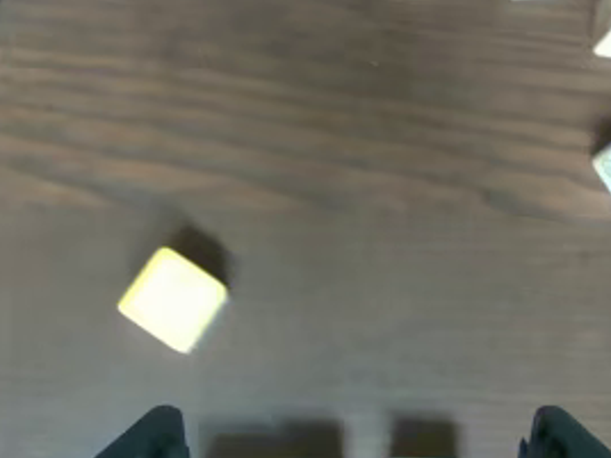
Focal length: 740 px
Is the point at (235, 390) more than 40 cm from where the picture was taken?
no

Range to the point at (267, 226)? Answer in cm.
32.9 cm

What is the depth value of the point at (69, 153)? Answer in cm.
33.1 cm

